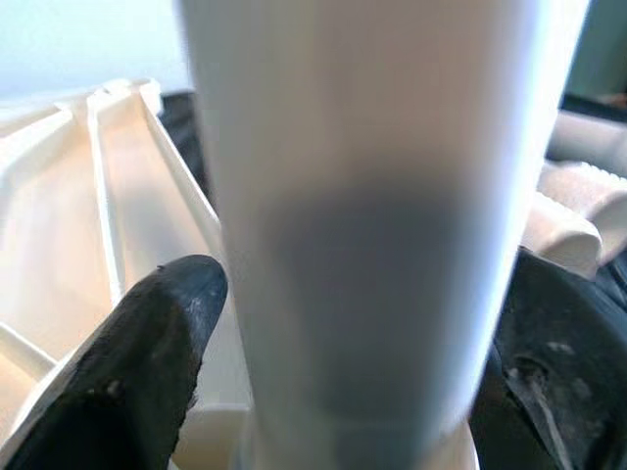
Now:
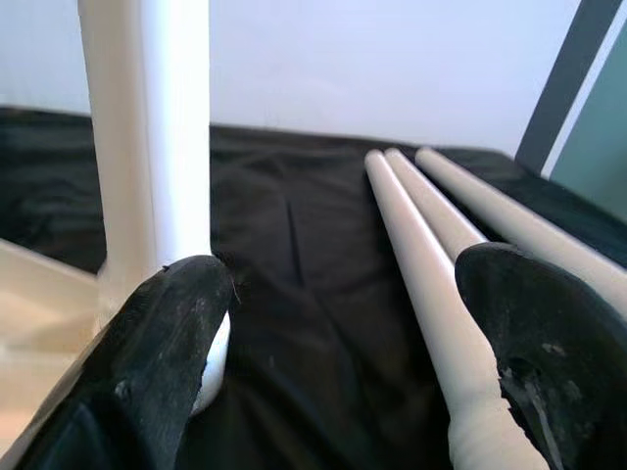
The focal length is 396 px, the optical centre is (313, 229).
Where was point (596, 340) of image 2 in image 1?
on the gripper
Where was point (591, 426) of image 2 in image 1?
on the gripper
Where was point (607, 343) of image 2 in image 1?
on the gripper
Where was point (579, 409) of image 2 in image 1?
on the gripper
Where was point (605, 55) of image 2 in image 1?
out of view
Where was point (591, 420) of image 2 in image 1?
on the gripper
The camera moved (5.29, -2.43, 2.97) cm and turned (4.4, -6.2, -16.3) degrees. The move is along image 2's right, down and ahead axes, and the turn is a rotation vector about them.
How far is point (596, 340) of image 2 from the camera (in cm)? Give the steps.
Same point in image 1: it moves with the camera, so can't triangulate
Depth ≈ 6.0 cm
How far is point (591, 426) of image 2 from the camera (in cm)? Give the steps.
Same point in image 1: it moves with the camera, so can't triangulate
Depth ≈ 6.0 cm
